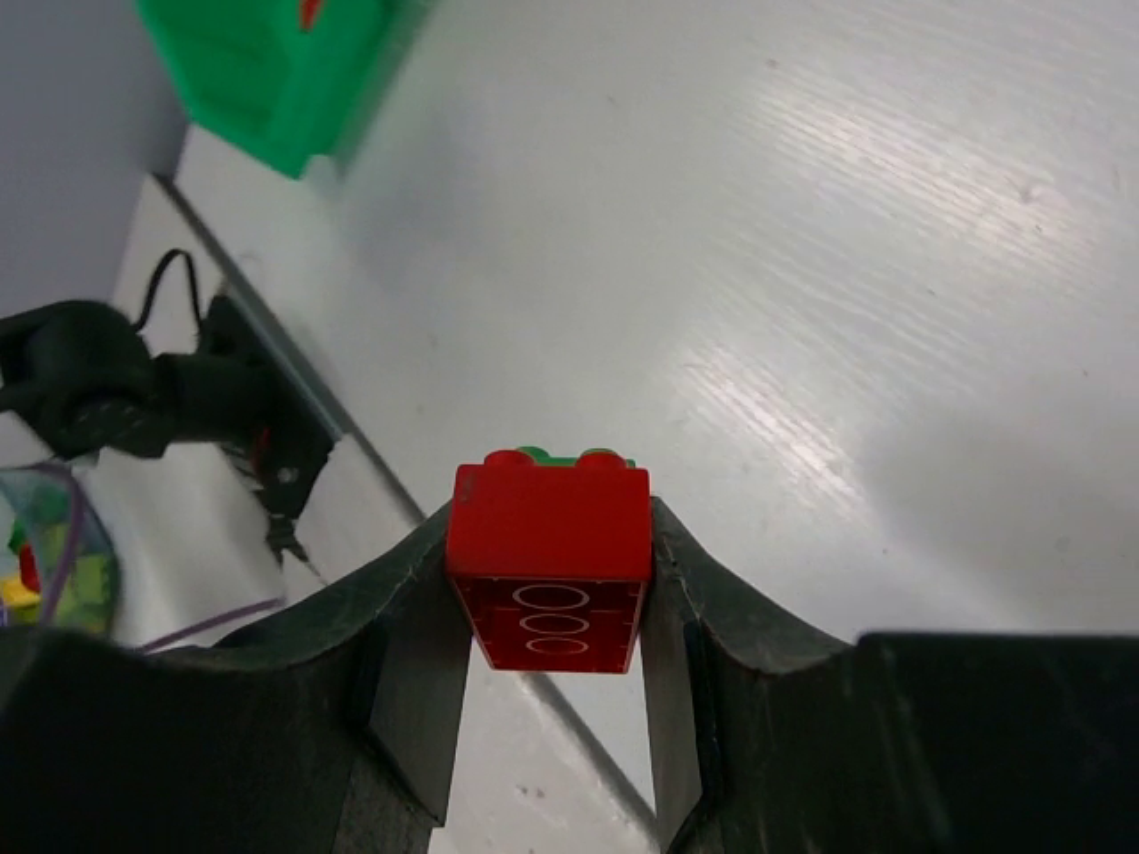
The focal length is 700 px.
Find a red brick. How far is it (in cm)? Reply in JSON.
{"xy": [549, 552], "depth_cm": 10.9}
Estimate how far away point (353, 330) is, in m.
0.445
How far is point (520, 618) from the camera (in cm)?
12.7
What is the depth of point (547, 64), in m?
0.339
